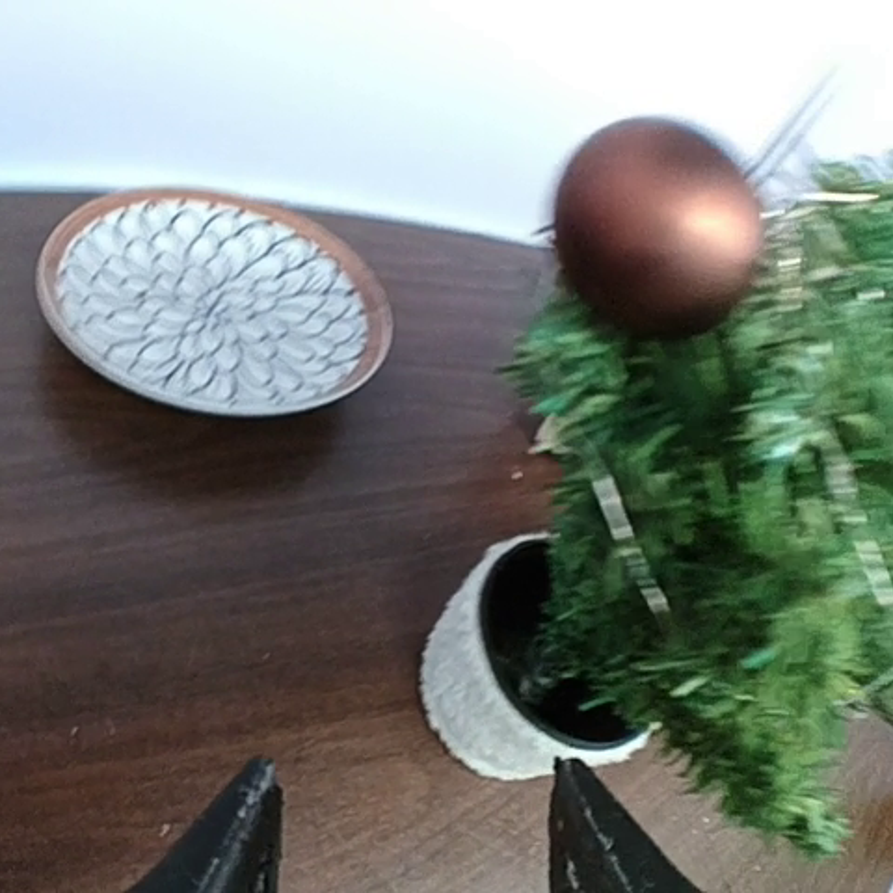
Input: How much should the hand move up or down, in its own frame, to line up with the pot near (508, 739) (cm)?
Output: 10.0 centimetres down.
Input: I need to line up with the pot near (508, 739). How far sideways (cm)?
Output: 3.5 centimetres to the right.
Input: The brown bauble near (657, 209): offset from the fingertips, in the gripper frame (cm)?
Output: 4.3 centimetres to the right; 8.7 centimetres up; 4.9 centimetres forward.
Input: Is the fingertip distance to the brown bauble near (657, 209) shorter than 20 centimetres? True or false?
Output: True.
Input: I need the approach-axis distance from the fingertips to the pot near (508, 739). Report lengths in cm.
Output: 9.7 centimetres.
